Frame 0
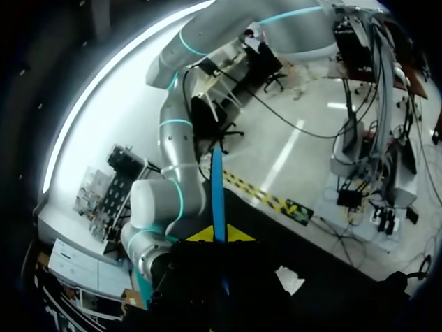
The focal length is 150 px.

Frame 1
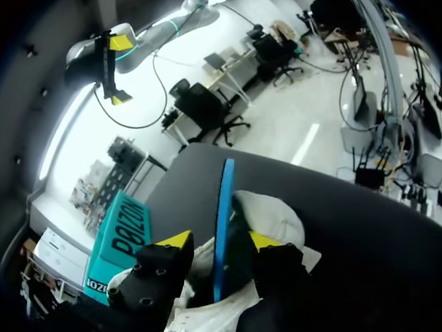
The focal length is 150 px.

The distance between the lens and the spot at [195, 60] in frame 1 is 106.4 in.
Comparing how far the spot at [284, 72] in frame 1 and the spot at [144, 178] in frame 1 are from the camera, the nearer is the spot at [284, 72] in frame 1.
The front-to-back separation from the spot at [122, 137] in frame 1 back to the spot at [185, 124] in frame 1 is 26.7 in.
